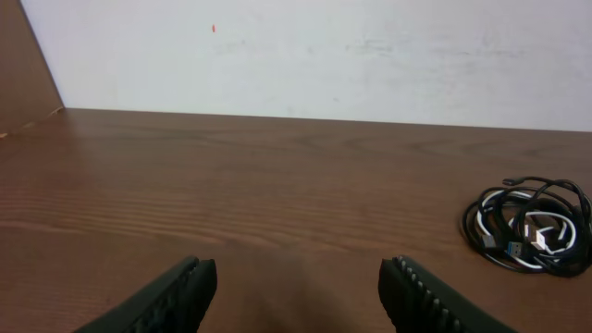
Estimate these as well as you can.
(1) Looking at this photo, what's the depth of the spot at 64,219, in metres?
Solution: 0.351
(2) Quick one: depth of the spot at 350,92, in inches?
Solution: 22.5
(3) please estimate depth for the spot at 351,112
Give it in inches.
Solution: 23.3
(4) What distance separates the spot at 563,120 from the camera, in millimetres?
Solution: 569
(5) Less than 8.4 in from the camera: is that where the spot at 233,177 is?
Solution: No.
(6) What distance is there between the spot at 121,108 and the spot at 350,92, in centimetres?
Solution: 47.8
